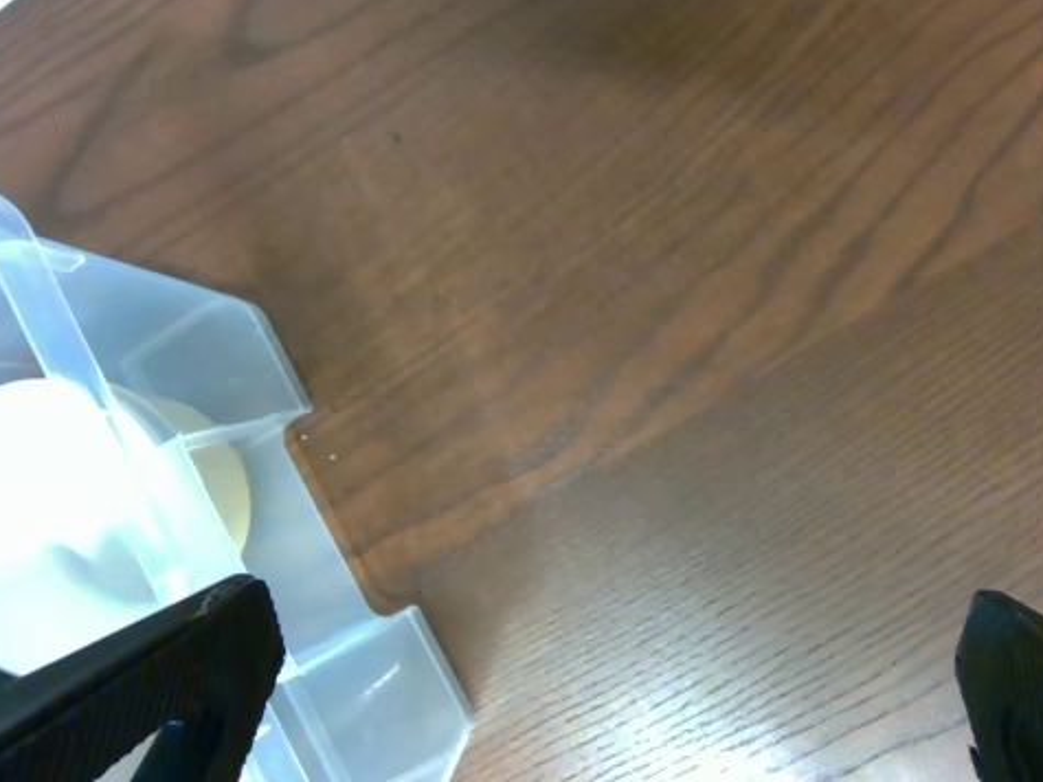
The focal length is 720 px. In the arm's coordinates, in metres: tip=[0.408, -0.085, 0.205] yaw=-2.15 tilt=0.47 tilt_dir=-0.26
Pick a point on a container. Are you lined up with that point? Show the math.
Container: pixel (31, 310)
Spot straight below the gripper: (689, 470)
Offset right in the image ≈ -0.187 m
Offset up in the image ≈ 0.057 m
Image right, in the arm's axes = (cos(yaw), sin(yaw)) = (cos(-2.15), sin(-2.15)) = (-0.547, -0.837)
Image up, in the arm's axes = (-sin(yaw), cos(yaw)) = (0.837, -0.547)
Move = offset right × image right + offset up × image up = -0.187 × (-0.547, -0.837) + 0.057 × (0.837, -0.547) = (0.150, 0.125) m
Goal = tip + move = (0.408, -0.085) + (0.150, 0.125) = (0.558, 0.040) m
Distance to move = √(0.150² + 0.125²) = 0.195 m
Lined up (within 0.02 m)? 0.195 ≥ 0.02, so no
